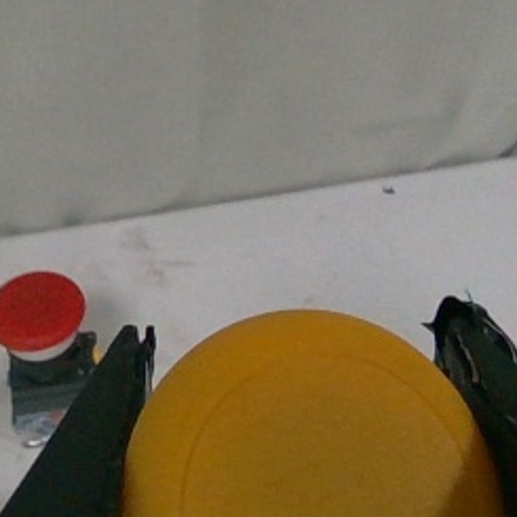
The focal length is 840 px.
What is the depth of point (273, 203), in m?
0.478
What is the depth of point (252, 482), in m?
0.074
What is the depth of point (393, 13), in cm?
38.9
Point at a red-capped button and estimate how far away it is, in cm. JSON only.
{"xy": [36, 311], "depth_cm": 32.8}
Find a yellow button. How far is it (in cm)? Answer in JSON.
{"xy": [313, 490], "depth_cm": 7.4}
